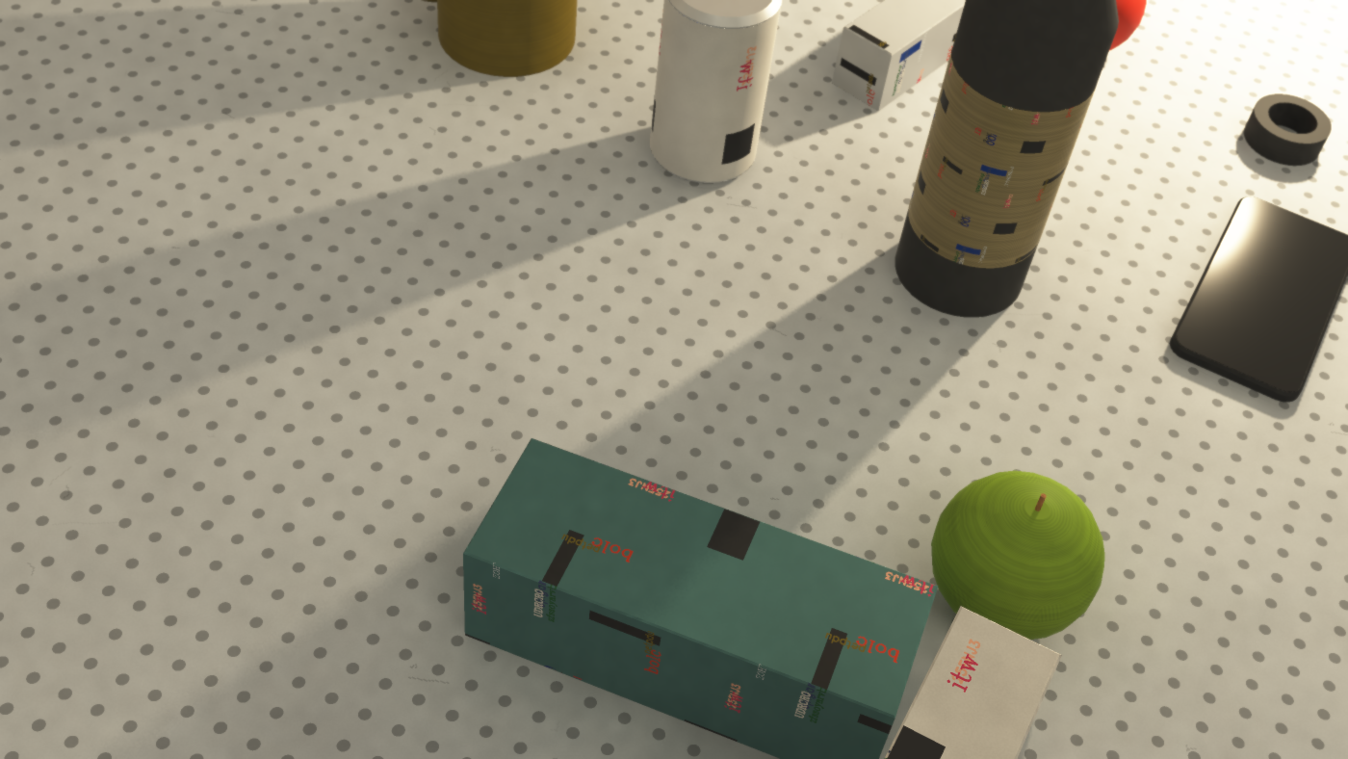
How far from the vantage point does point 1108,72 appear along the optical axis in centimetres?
105.5

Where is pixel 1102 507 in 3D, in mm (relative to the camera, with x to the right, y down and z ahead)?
(223, 66, 806)

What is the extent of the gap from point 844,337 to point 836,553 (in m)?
0.209

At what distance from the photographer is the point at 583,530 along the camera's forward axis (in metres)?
0.684

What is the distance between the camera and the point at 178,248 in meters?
0.868

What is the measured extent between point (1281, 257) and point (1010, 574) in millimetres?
358

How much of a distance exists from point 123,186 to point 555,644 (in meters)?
0.405

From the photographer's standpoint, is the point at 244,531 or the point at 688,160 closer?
the point at 244,531

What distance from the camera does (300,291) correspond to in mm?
855

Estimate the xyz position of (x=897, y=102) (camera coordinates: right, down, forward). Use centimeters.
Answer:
(14.6, -18.1, 101.3)

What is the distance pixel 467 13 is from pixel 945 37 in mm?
311

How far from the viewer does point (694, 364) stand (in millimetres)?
846

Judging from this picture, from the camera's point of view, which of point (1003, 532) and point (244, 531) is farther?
point (244, 531)

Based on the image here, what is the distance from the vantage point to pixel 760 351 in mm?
857

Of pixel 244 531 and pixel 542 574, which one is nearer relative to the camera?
pixel 542 574

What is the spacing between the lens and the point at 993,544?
0.701m

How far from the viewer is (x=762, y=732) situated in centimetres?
68.4
